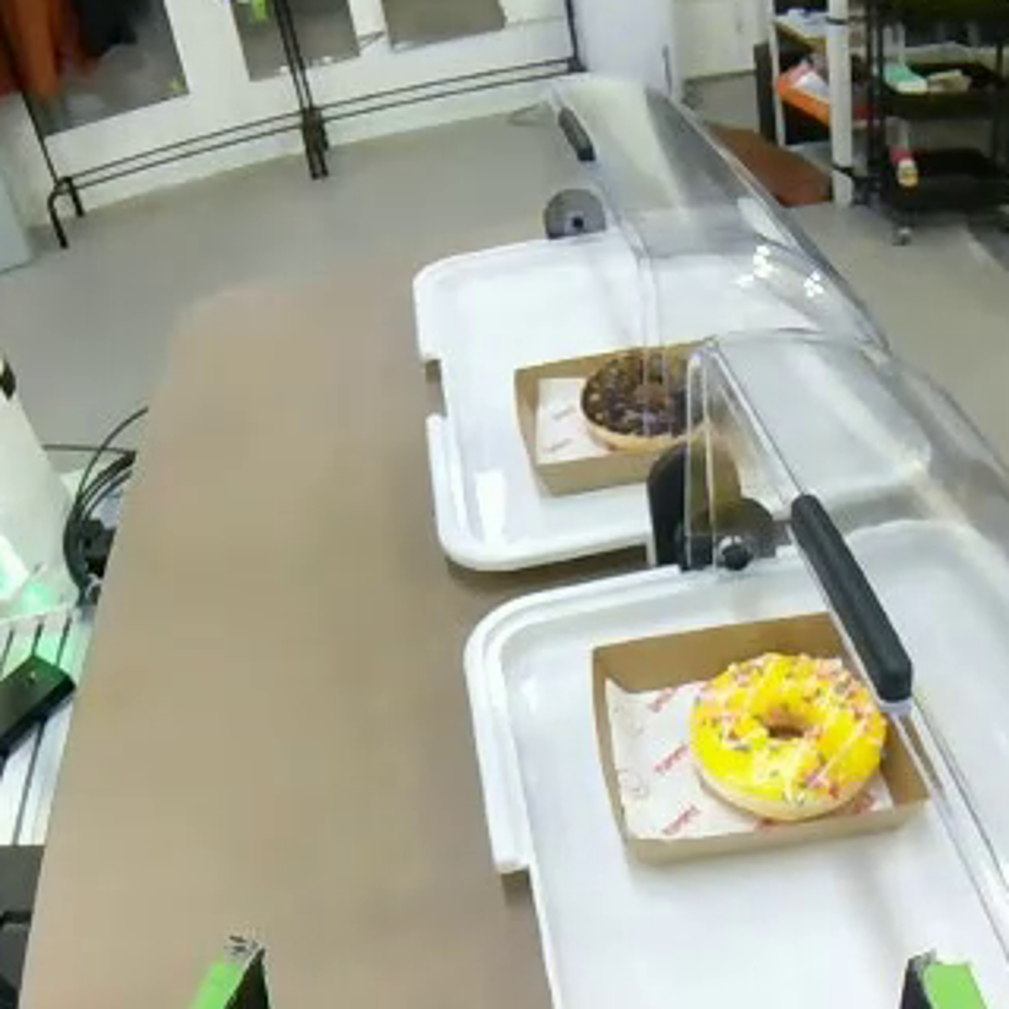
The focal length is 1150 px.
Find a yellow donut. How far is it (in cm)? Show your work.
Position in the image: (789, 729)
Edge pixels: (692, 736), (884, 736)
Span in pixels = 884 − 692 = 192 px
Physical span ≈ 9.1 cm
Depth = focal length × physical span / span in pixels = 1150 × 9.1 / 192 = 54.5 cm
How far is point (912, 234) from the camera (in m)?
2.85
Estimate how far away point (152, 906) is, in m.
0.56
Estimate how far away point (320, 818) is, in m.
0.58
